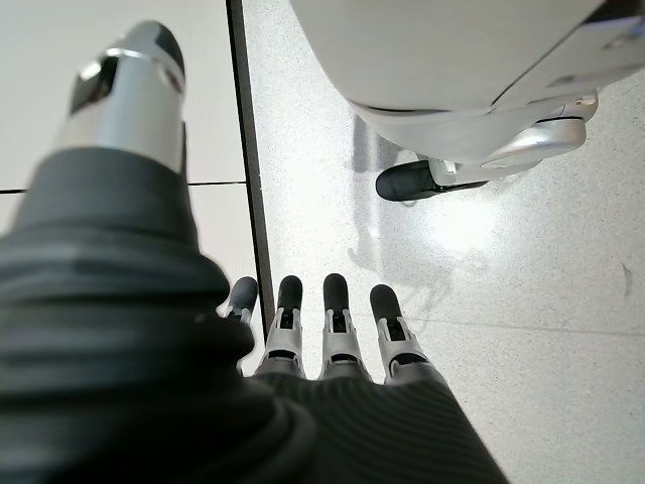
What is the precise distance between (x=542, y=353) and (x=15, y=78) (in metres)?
0.85

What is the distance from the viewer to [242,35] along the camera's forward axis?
69.1 cm

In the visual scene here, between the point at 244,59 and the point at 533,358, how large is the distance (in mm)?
830

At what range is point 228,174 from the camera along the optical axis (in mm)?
599

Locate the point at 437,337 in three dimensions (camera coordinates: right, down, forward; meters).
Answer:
(0.282, 0.230, 0.651)

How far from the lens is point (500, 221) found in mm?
591

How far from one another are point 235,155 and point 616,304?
28.81 inches

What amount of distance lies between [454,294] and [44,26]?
0.71m

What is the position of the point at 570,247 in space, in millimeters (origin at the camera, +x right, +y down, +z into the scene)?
(476, 40, 565)

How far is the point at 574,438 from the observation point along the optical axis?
594 mm

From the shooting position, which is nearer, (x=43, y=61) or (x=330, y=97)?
(x=43, y=61)

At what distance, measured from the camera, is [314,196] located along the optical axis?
0.70 m

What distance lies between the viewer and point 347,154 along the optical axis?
0.67 meters

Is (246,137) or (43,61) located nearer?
(43,61)

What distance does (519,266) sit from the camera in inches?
23.24

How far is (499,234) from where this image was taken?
594 mm

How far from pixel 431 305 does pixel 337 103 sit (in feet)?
1.51

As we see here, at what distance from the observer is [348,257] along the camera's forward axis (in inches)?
27.55

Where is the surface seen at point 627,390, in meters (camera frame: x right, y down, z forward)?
(0.582, 0.295, 0.567)

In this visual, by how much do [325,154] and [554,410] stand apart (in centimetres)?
65.7
